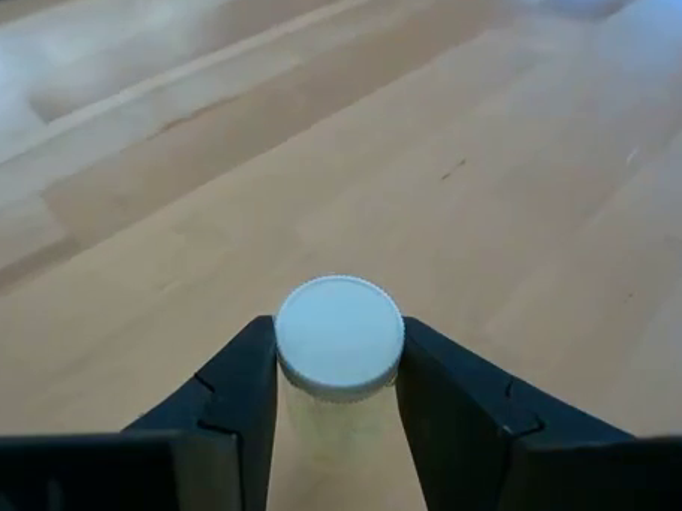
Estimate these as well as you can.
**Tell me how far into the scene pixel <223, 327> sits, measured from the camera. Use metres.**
0.20 metres from the camera.

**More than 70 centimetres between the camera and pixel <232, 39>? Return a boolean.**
False

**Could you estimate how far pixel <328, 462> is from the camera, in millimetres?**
Estimated at 174 millimetres.

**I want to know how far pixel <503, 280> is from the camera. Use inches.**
It's 9 inches away.

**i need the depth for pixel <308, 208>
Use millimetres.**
It's 243 millimetres away.

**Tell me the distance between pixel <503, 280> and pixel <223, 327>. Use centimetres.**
It's about 13 centimetres.

